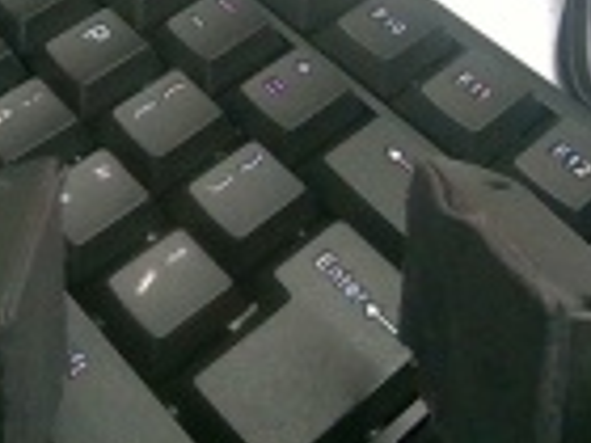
Query: How far into the scene is the spot at pixel [69, 14], counting from the camera? Round it. Answer in a sentence.
Result: Measured from the camera, the spot at pixel [69, 14] is 16 cm away.
Query: Tell which is farther away: the spot at pixel [44, 40] or the spot at pixel [116, 360]. Answer in a sentence.
Result: Comparing the spot at pixel [44, 40] with the spot at pixel [116, 360], the object at greater depth is the spot at pixel [44, 40].
Query: Depth estimate for the spot at pixel [116, 234], please. Round it. Answer in a sentence.
Result: Measured from the camera, the spot at pixel [116, 234] is 13 cm away.
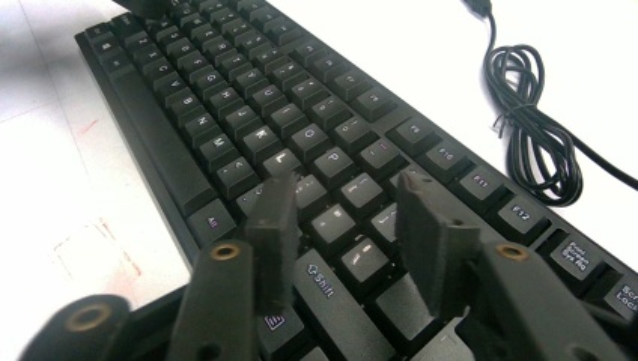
Query: How far into the scene is the spot at pixel [54, 178], counting from the camera? Round it. Answer in a sentence.
Result: Measured from the camera, the spot at pixel [54, 178] is 18 cm away.
Query: Tell which is farther away: the keyboard @ [224, 98] or the spot at pixel [458, 26]. Answer in a sentence.
Result: Comparing the keyboard @ [224, 98] with the spot at pixel [458, 26], the object at greater depth is the spot at pixel [458, 26].
Query: Depth estimate for the spot at pixel [440, 143], please. Round it. Answer in a sentence.
Result: Measured from the camera, the spot at pixel [440, 143] is 15 cm away.
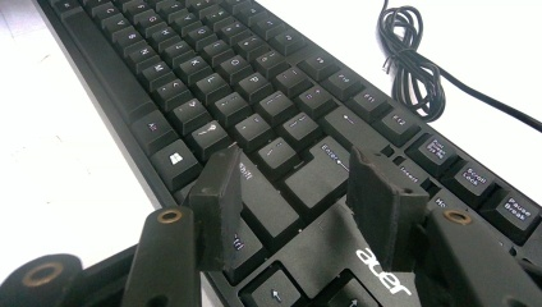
Query: How far into the scene is the Enter key @ [320, 175], counting from the camera? Round it. Answer in a sentence.
Result: Measured from the camera, the Enter key @ [320, 175] is 12 cm away.
Query: Tell which is farther away: the spot at pixel [205, 232] or the spot at pixel [76, 73]. Answer in a sentence.
Result: Comparing the spot at pixel [205, 232] with the spot at pixel [76, 73], the object at greater depth is the spot at pixel [76, 73].
Query: Depth estimate for the spot at pixel [399, 202], please. Round it. Answer in a sentence.
Result: Measured from the camera, the spot at pixel [399, 202] is 7 cm away.
